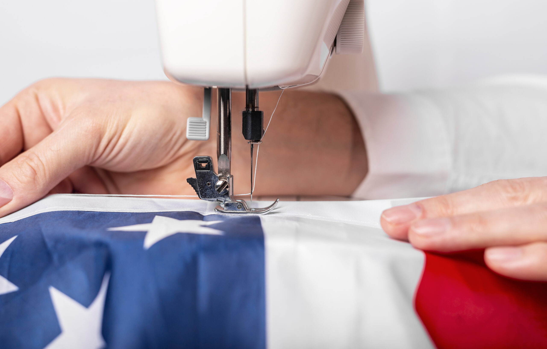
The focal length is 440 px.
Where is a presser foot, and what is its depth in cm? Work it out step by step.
Pixel: (220, 189)
Edges: (193, 167), (261, 213)
Size in the image = sqrt((261 - 193)^2 + (213 - 167)^2) = 82 px
Real size ≈ 3.9 cm
Depth = focal length * real size / size in the image = 440 * 3.9 / 82 = 20.9 cm
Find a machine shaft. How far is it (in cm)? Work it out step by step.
Pixel: (224, 133)
Edges: (224, 89), (224, 179)
Size in the image = 179 - 89 = 90 px
Real size ≈ 4.2 cm
Depth = focal length * real size / size in the image = 440 * 4.2 / 90 = 20.5 cm
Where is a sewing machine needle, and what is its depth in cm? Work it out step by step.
Pixel: (251, 171)
Edges: (251, 143), (251, 202)
Size in the image = 202 - 143 = 59 px
Real size ≈ 2.8 cm
Depth = focal length * real size / size in the image = 440 * 2.8 / 59 = 20.9 cm
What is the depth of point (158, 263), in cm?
15.2
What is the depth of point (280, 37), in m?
0.17
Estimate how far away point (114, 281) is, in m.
0.15
